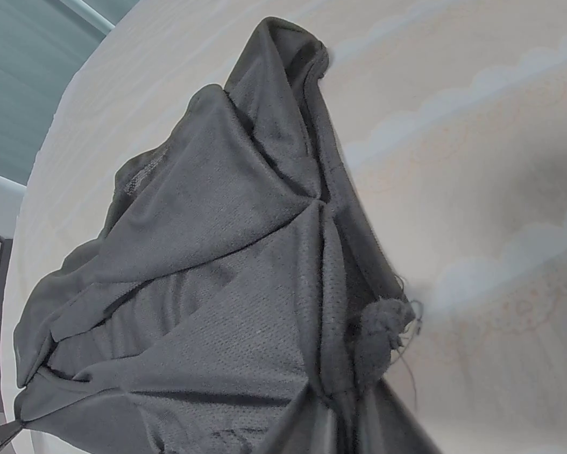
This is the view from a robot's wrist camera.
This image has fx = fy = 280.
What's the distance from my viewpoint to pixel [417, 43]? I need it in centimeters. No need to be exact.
Approximately 13 centimeters.

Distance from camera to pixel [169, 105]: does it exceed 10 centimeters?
Yes.

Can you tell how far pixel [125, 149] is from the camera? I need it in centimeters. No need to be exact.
Approximately 30 centimeters.

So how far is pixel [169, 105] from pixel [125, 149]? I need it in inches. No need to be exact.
Approximately 3 inches.

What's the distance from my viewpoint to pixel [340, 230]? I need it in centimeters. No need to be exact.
Approximately 12 centimeters.

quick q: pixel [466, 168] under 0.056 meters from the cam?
No.

